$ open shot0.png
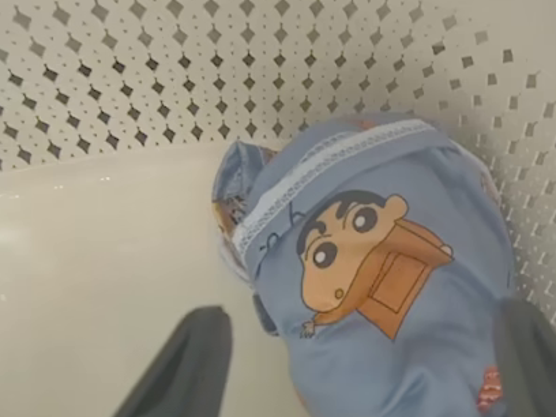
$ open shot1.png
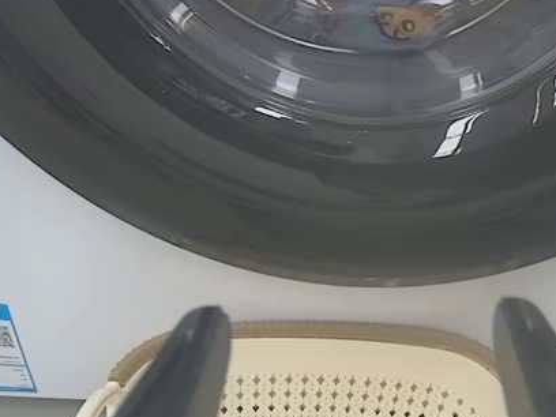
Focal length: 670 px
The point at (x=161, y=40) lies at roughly 14in from the camera.
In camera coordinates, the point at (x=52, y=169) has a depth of 15in.
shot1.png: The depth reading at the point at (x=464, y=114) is 14in.
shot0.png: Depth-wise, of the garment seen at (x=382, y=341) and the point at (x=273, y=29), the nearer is the garment seen at (x=382, y=341).
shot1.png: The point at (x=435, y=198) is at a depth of 14in.
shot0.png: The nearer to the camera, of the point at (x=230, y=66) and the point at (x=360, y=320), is the point at (x=360, y=320).
